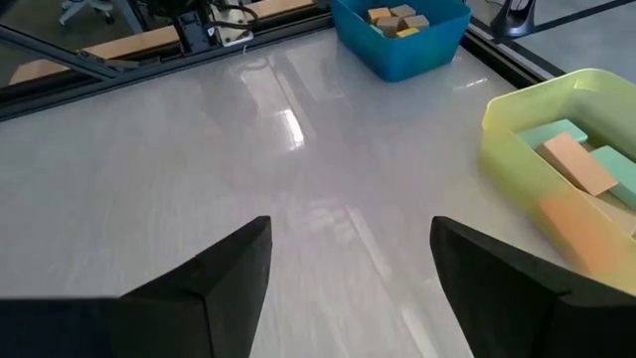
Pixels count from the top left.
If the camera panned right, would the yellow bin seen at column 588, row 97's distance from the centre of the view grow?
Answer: no
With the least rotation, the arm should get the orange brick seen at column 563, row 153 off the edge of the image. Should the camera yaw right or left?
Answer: left
